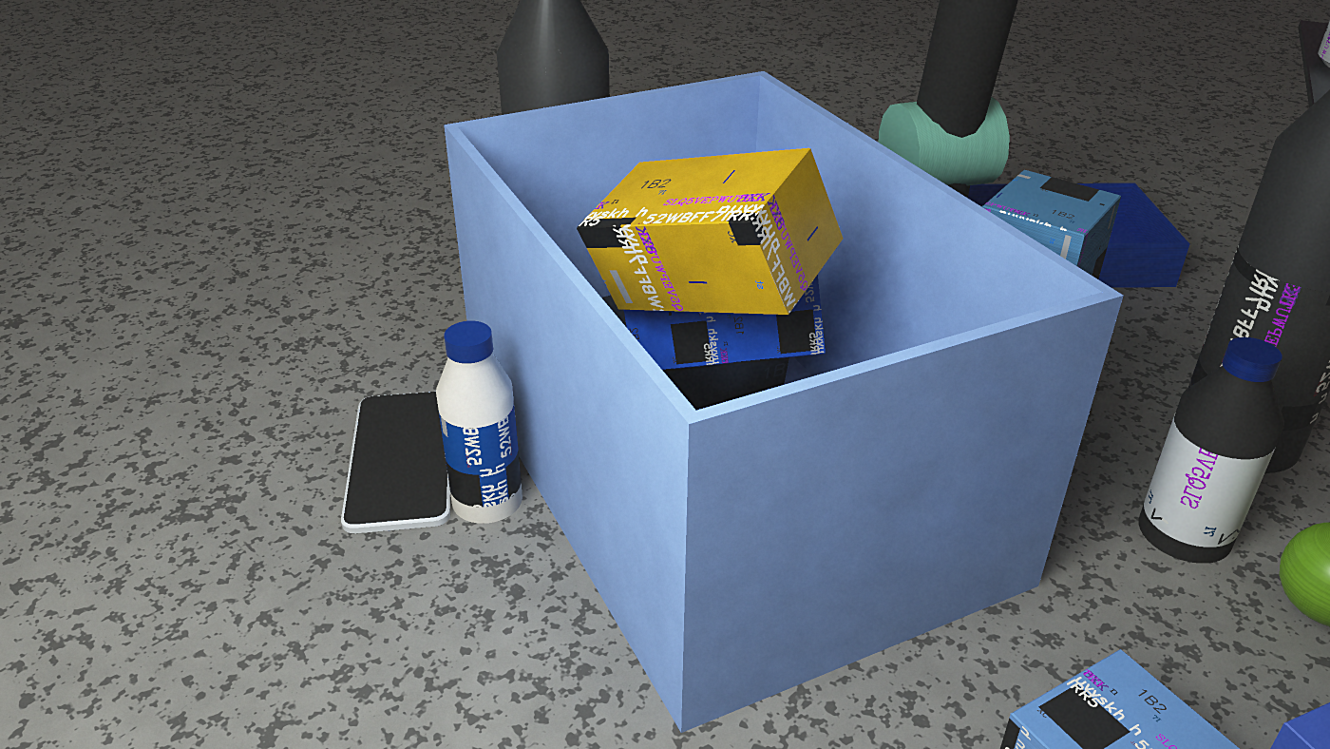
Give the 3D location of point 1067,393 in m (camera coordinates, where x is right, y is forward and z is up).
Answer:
(0.224, 0.601, -0.010)

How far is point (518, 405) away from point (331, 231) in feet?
1.434

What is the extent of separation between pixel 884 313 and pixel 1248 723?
13.30 inches

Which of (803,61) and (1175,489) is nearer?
(1175,489)

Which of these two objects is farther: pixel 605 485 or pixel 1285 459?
pixel 1285 459

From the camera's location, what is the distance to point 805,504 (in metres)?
0.549

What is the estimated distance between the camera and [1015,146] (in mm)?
1284

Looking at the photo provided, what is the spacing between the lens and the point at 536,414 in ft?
2.389

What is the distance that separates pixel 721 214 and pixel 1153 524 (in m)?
0.374

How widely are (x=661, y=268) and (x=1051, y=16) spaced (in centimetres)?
130.9

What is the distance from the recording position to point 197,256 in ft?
3.457

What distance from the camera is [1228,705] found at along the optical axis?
24.68 inches

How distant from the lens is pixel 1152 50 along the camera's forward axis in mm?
1571

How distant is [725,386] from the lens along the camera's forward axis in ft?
2.776

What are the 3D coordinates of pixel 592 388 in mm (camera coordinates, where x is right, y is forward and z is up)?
(-40, 599, -8)

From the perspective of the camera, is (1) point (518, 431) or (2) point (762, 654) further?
(1) point (518, 431)

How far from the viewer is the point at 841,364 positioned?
0.844m
